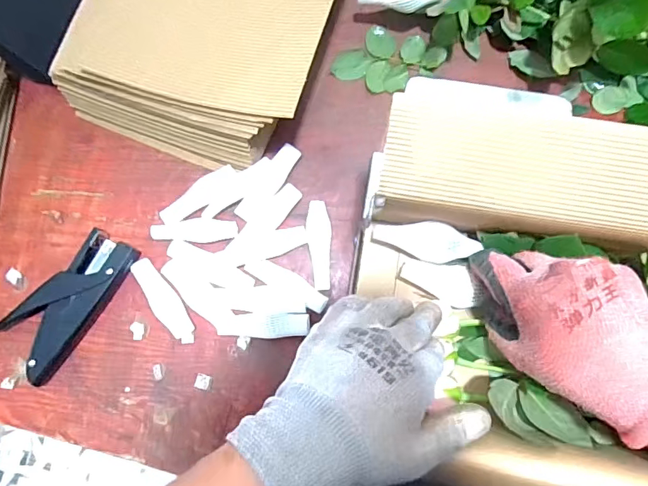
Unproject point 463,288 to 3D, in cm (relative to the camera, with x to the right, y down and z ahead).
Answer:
(10.7, 3.5, 35.2)

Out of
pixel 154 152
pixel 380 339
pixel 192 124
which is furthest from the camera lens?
pixel 154 152

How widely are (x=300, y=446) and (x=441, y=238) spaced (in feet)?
0.67

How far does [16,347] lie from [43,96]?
0.880ft

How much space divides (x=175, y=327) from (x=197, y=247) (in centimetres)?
8.3

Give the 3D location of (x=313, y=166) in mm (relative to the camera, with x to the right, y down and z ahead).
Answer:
(-11, -81, 489)

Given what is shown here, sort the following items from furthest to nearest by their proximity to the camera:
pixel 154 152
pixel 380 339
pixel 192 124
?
1. pixel 154 152
2. pixel 192 124
3. pixel 380 339

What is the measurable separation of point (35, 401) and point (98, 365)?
70 millimetres

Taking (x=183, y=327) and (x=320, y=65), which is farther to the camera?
(x=320, y=65)

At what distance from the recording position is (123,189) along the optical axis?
48.9cm

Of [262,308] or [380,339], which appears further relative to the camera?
[262,308]

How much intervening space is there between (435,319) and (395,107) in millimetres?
149

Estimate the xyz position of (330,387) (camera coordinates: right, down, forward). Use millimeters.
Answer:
(3, 79, 250)

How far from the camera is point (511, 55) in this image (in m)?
0.52

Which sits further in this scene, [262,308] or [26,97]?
[26,97]

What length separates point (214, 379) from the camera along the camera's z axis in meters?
0.45

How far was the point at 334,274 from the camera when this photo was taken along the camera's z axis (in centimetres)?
46.5

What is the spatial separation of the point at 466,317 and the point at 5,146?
0.50 m

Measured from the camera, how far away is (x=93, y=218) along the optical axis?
0.48 m

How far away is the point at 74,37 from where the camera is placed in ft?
1.38

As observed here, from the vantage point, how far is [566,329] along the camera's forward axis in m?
0.27

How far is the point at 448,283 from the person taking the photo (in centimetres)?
35.9

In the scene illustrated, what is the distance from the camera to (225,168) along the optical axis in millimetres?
475
